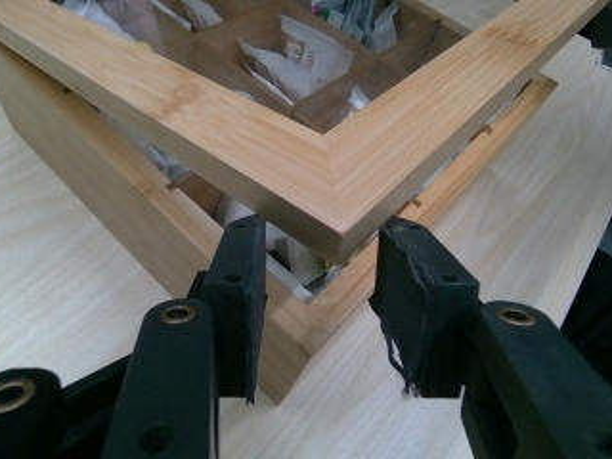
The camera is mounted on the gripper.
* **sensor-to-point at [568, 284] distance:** 26.1 centimetres
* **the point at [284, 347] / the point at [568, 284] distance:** 20.7 centimetres
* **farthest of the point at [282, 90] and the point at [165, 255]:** The point at [282, 90]
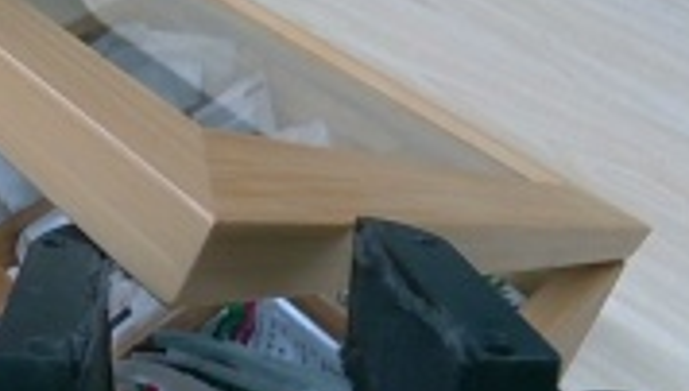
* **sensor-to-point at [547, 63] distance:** 48.2 centimetres
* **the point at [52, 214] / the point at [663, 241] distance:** 26.3 centimetres
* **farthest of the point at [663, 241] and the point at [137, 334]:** The point at [663, 241]
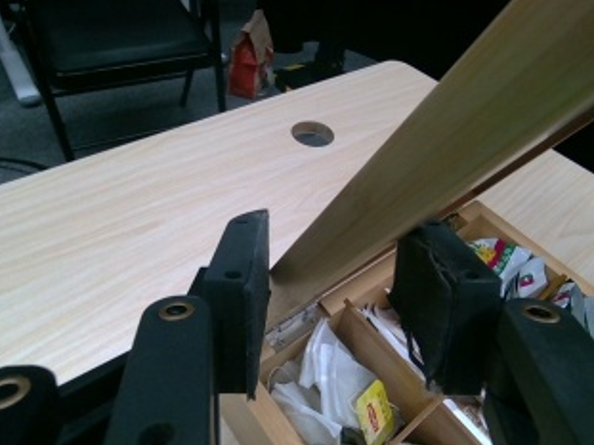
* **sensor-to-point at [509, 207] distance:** 43.1 centimetres
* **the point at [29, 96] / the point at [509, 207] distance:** 163.1 centimetres
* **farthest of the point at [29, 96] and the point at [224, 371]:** The point at [29, 96]
